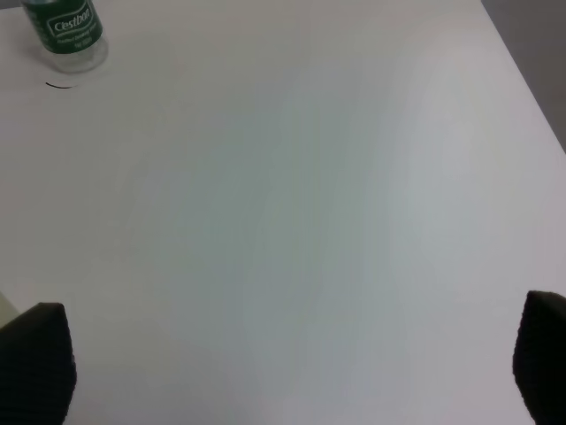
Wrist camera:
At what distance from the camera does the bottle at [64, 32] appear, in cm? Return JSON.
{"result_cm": 45.5}
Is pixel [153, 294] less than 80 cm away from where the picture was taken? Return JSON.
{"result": true}
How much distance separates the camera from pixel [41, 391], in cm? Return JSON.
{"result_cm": 10.6}
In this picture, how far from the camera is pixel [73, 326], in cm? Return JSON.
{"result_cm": 34.2}
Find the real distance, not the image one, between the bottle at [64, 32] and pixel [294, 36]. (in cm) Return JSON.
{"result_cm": 21.0}
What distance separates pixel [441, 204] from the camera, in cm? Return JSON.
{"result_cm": 41.5}
